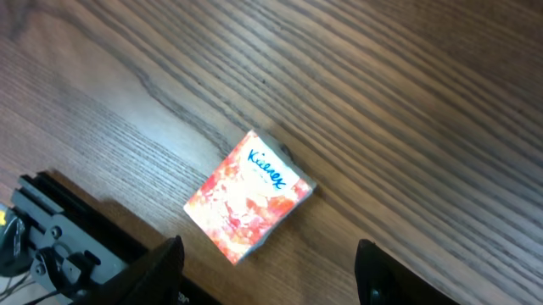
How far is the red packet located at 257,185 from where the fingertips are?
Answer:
About 7.5 centimetres.
